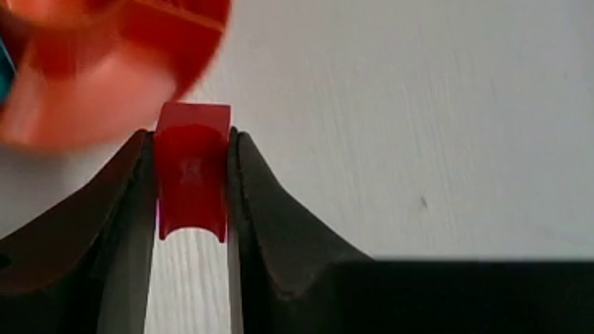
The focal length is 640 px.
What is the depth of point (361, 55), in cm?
39.2
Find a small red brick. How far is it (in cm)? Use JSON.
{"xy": [192, 184], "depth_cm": 14.1}
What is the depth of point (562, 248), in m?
0.397
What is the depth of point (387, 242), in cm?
37.2
